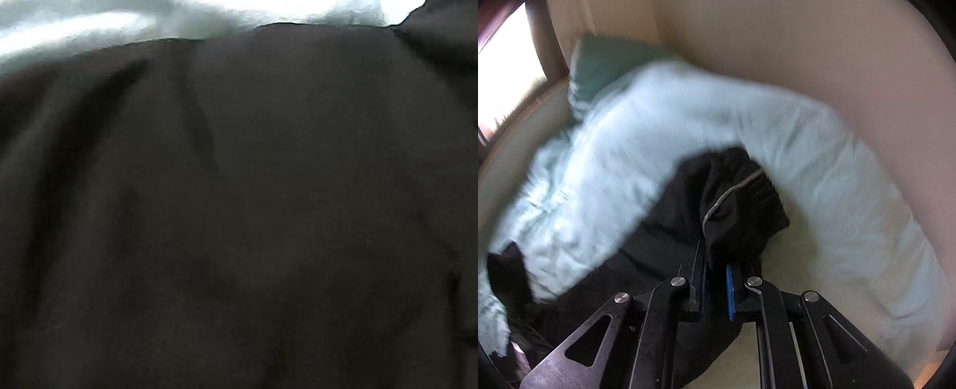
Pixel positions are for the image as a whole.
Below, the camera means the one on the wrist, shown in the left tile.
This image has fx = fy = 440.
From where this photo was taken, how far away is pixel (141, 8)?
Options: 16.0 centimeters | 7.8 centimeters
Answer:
16.0 centimeters
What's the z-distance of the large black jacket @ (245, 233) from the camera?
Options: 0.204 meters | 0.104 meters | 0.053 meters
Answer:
0.104 meters
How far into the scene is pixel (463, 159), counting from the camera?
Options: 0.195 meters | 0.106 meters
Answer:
0.106 meters
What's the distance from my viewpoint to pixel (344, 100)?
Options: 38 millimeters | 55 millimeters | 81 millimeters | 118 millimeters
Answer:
118 millimeters
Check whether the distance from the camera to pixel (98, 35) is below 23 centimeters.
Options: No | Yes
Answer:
Yes
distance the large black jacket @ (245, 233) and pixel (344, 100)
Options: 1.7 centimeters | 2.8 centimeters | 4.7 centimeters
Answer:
4.7 centimeters
